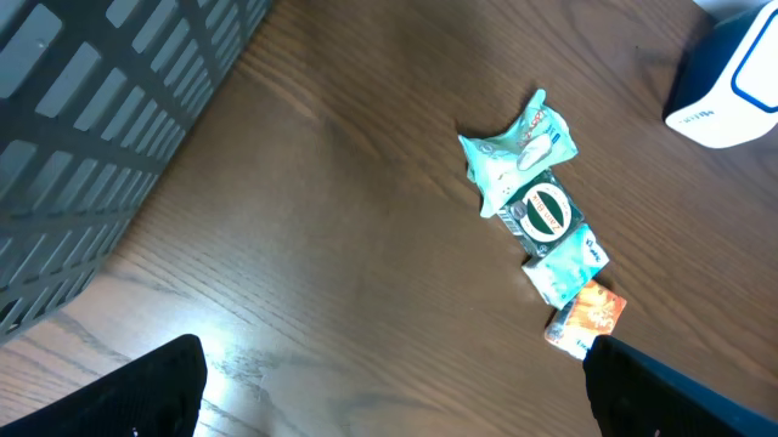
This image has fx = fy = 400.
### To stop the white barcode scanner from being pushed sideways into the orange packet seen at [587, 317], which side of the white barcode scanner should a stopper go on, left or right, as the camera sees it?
left

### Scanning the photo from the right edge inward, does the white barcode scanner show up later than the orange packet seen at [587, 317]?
no

